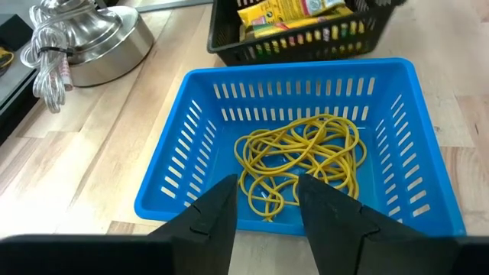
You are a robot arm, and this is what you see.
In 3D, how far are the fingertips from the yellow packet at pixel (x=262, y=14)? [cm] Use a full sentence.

The distance from the fingertips to the yellow packet at pixel (x=262, y=14) is 18.7 centimetres.

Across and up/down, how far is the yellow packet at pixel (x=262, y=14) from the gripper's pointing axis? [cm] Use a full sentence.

To center the yellow packet at pixel (x=262, y=14) on the tool axis, the gripper moves 0.4 centimetres right and 8.8 centimetres up.

